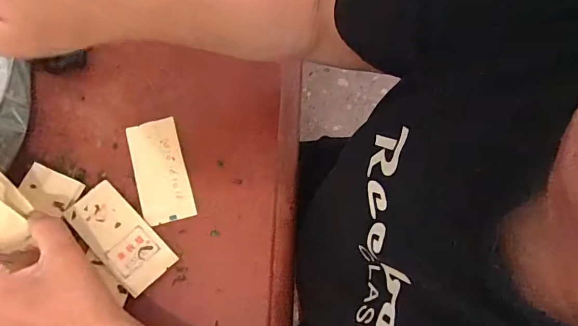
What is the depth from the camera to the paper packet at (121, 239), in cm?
38.9
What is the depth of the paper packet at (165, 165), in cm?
42.3
